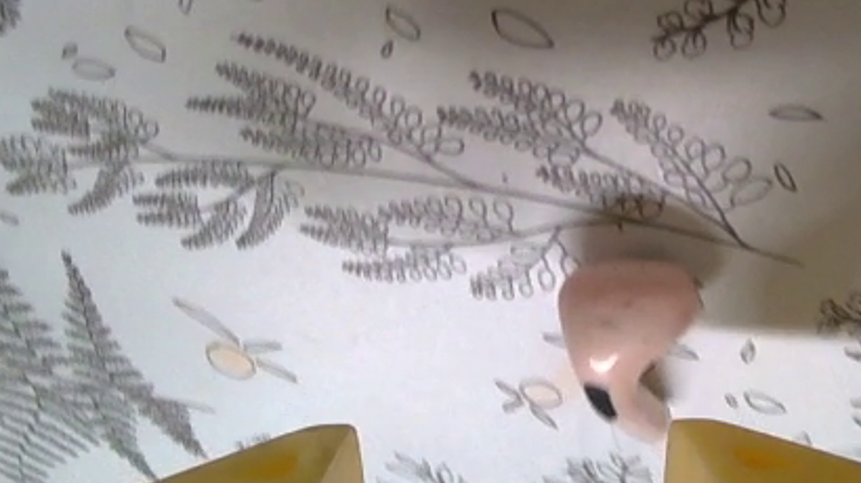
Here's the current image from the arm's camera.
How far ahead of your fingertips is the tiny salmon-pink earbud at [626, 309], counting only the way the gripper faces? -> The tiny salmon-pink earbud at [626, 309] is 8 millimetres ahead.
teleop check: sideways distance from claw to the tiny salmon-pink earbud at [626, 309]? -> 13 millimetres right, more or less.
